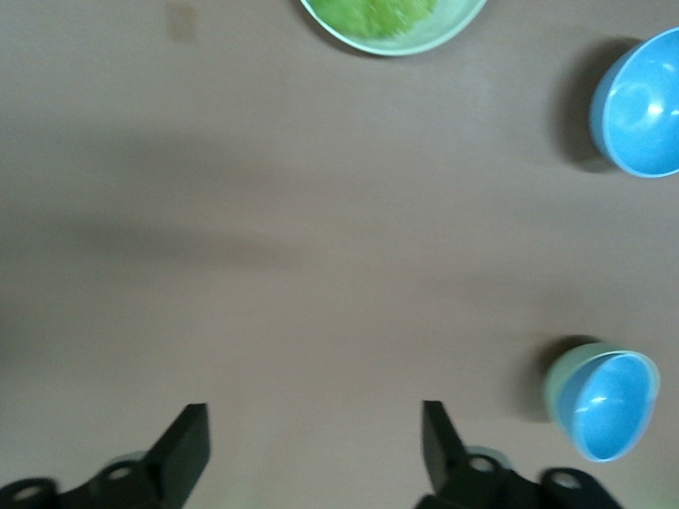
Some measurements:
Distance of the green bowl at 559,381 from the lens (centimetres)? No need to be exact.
50 centimetres
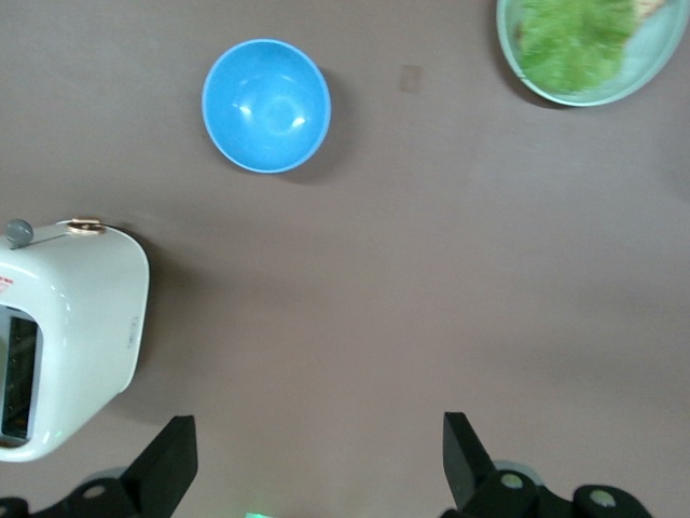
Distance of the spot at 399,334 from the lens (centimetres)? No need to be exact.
55 centimetres
